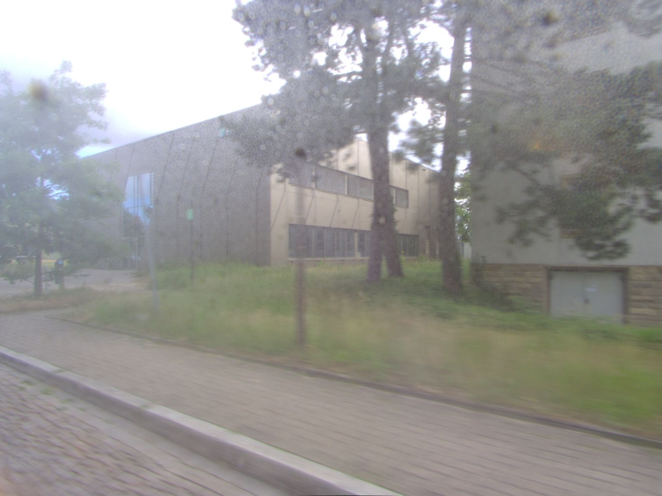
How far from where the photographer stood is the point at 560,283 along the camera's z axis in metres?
15.2

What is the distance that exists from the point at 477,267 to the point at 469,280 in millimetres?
3477

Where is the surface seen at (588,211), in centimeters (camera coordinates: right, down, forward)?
(516, -71, 796)

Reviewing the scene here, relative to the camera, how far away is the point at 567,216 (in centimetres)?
798

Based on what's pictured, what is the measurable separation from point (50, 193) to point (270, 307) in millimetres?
8599

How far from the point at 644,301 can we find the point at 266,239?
18333 millimetres

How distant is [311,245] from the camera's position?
150 ft

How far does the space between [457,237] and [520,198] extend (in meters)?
4.06

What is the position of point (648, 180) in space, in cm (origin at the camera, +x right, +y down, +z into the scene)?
(682, -139, 849)

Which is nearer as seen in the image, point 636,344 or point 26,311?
point 636,344

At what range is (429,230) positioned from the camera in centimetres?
4278

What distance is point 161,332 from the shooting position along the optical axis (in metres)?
7.16

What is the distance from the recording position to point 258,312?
7565mm

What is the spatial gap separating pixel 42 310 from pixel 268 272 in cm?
1158

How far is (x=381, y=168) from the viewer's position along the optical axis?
45.2 feet

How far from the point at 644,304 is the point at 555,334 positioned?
9851mm

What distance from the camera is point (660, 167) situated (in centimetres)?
895

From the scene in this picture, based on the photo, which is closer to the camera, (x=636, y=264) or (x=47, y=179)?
(x=47, y=179)

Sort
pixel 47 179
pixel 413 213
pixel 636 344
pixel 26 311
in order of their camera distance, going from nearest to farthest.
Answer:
pixel 636 344, pixel 26 311, pixel 47 179, pixel 413 213

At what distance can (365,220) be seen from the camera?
32.3 m

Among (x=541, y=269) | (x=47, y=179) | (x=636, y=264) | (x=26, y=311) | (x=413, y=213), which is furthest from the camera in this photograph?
(x=413, y=213)

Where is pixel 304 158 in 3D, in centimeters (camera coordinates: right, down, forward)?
(-36, -118, 558)

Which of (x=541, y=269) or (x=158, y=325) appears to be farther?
(x=541, y=269)
